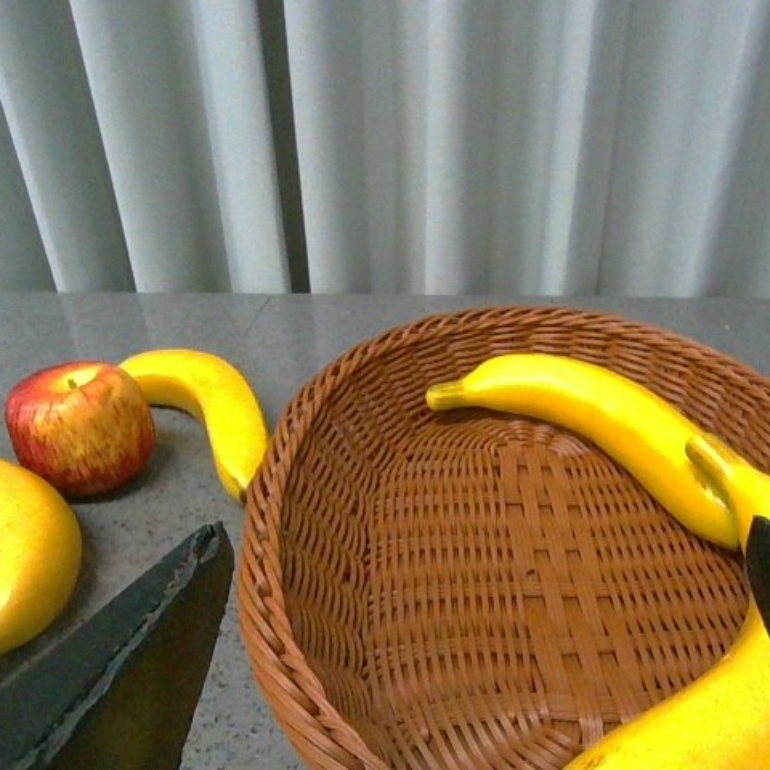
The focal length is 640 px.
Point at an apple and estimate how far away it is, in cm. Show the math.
Pixel: (76, 416)
Edge pixels: (64, 362), (97, 493)
Size in pixels = √((97 − 64)² + (493 − 362)²) = 135 px
Real size ≈ 7.5 cm
Depth = focal length × real size ÷ size in pixels = 640 × 7.5 ÷ 135 = 35.6 cm
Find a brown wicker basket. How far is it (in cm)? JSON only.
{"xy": [469, 594], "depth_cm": 27.9}
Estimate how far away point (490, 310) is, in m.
0.409
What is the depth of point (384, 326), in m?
0.561
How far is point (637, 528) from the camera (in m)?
0.316
